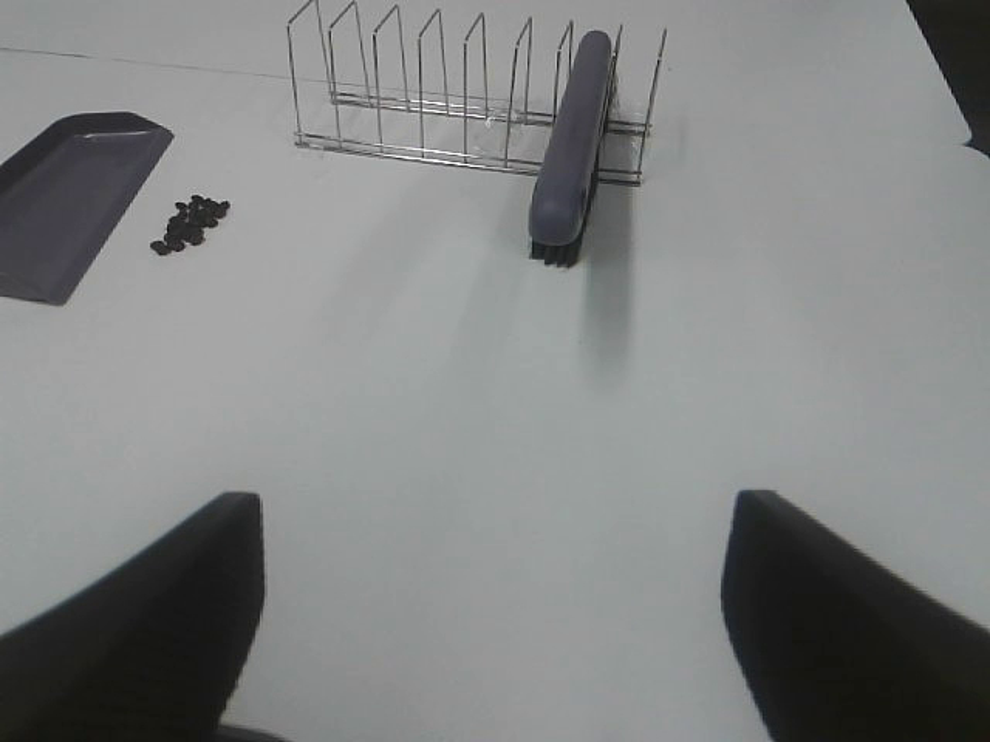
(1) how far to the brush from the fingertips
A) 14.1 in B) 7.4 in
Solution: A
